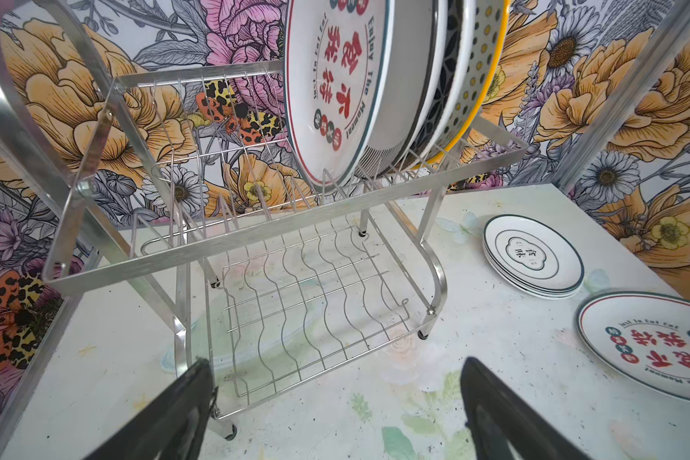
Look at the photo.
how to center the jaws on the yellow-edged dotted plate at (483, 61)? left or right, up or down, how much Answer: 9.4 centimetres right / 10.0 centimetres up.
What translation, sideways and vertical only, points the jaws at the dish rack at (256, 232)? Answer: 4.2 centimetres left / 2.1 centimetres up.
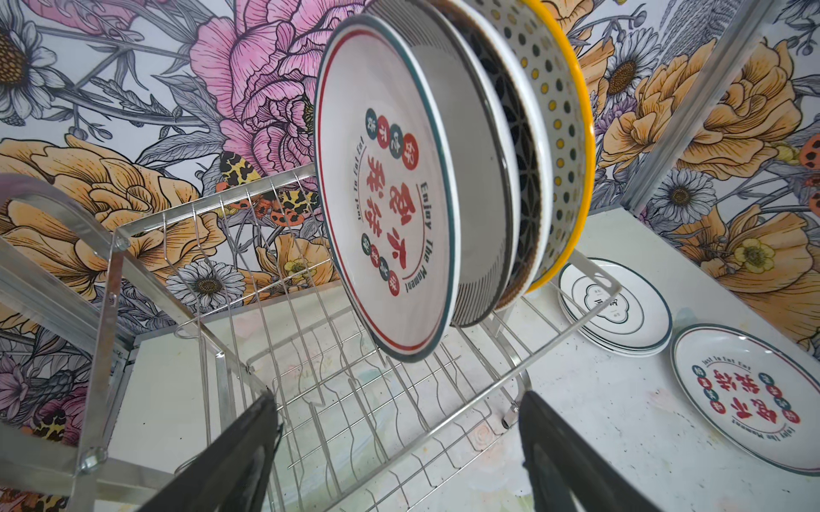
how to center the jaws on the yellow-rimmed dotted plate at (563, 133)? left or right, up or down, how much Answer: 7.6 centimetres right / 7.2 centimetres up.
What translation, sideways and vertical only, points the jaws at the striped-back plate at (478, 177)? Answer: 3.6 centimetres right / 5.7 centimetres up.
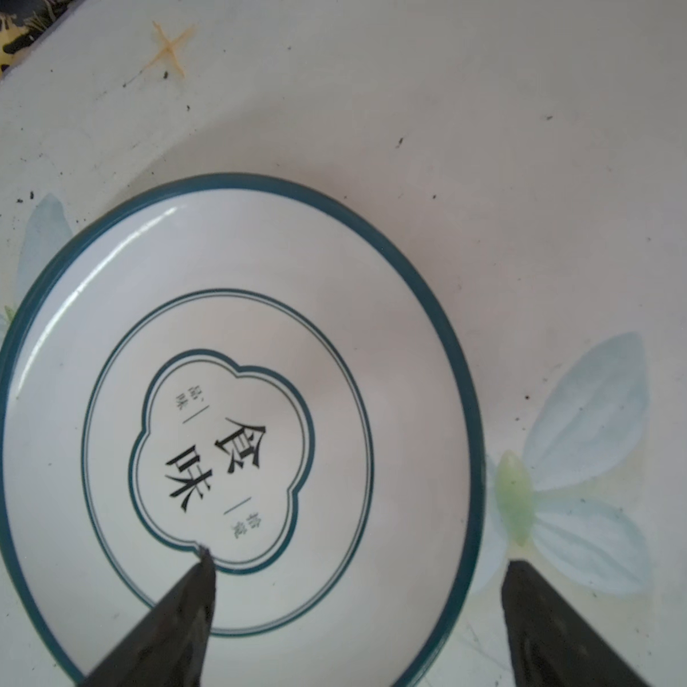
how to center the jaws on the top plate at (236, 387)? left or right, up or down, how much Answer: 4.9 centimetres left / 0.8 centimetres up.
